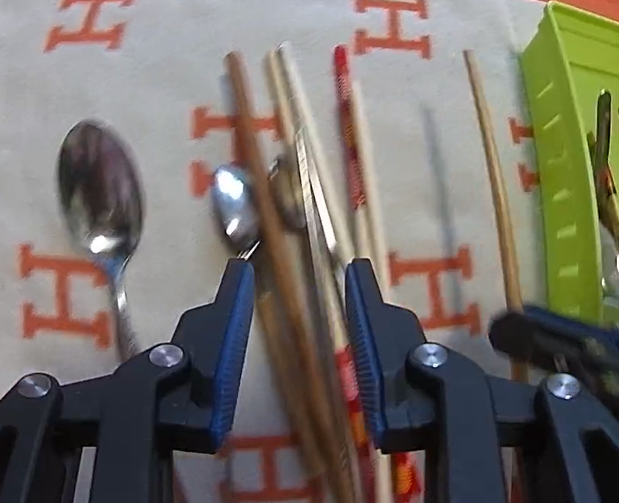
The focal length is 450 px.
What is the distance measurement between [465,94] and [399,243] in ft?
0.30

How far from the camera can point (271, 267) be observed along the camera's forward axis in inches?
7.25

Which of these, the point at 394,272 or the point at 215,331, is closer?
the point at 215,331

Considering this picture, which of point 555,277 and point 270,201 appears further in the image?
point 555,277

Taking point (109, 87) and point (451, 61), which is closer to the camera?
point (109, 87)

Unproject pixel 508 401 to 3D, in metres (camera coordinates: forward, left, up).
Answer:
(0.072, -0.035, -0.029)

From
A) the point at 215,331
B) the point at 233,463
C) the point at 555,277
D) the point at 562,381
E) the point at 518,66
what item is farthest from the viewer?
the point at 518,66

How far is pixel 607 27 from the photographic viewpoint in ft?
0.66

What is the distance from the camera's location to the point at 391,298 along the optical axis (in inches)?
7.91

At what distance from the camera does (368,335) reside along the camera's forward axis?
0.09m

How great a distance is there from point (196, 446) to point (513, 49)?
0.874ft

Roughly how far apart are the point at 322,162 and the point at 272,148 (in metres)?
0.02

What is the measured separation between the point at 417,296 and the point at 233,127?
4.58 inches

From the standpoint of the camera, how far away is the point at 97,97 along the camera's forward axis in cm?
19.1

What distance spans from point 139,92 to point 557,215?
22.1 centimetres

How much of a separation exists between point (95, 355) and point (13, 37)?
0.577 feet

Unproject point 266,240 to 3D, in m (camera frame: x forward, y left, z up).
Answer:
(0.185, 0.018, 0.005)

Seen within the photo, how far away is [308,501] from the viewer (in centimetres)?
18.3

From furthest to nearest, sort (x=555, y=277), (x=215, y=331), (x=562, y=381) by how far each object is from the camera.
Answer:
1. (x=555, y=277)
2. (x=215, y=331)
3. (x=562, y=381)

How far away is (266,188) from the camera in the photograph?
0.19 metres

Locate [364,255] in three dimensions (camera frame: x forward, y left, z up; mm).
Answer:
(201, -25, -2)

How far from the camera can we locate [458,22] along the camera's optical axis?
22.8 cm

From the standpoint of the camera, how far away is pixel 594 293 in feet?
0.58
